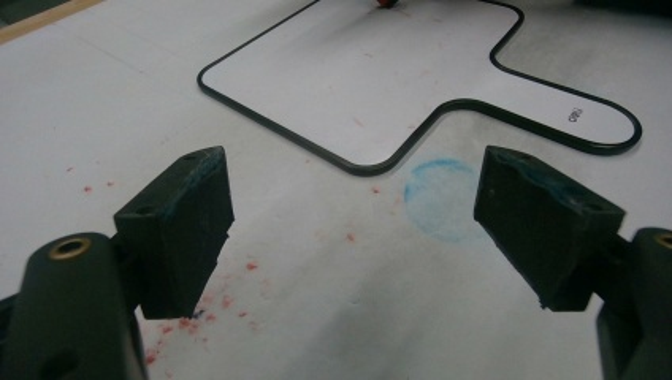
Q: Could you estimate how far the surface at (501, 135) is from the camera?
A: About 0.188 m
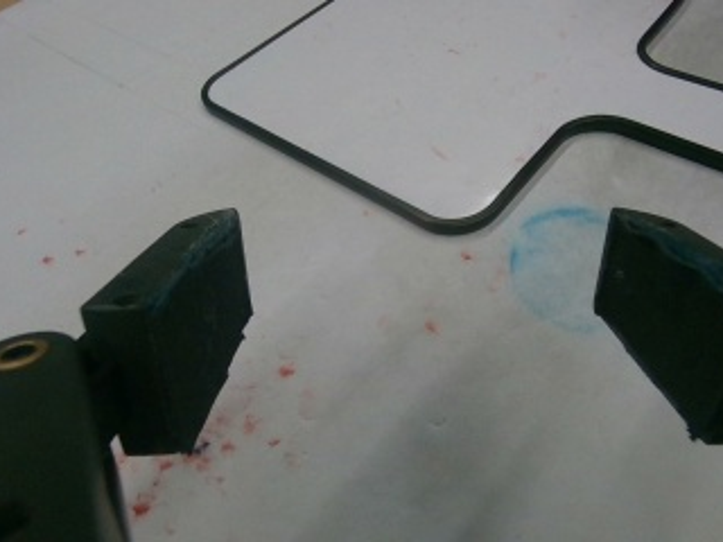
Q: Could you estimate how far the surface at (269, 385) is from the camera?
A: About 0.147 m
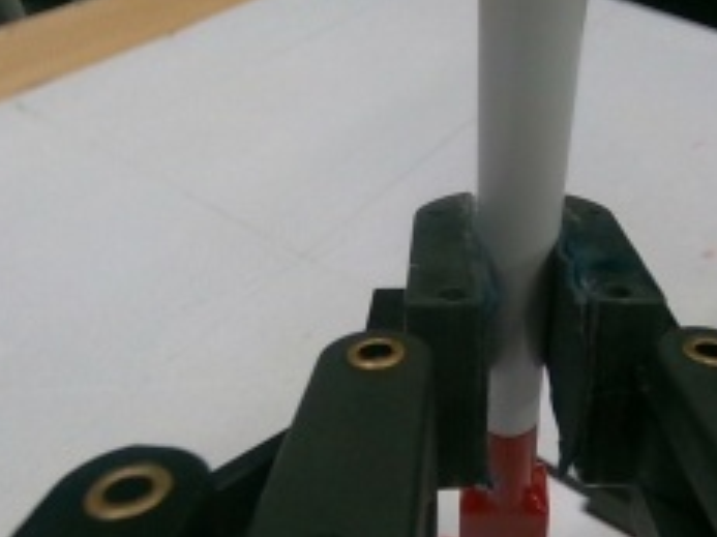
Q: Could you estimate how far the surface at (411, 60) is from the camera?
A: About 0.325 m
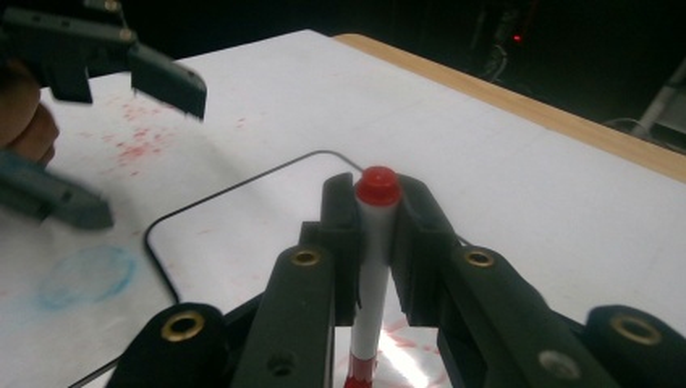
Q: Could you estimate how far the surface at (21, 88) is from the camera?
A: About 0.165 m
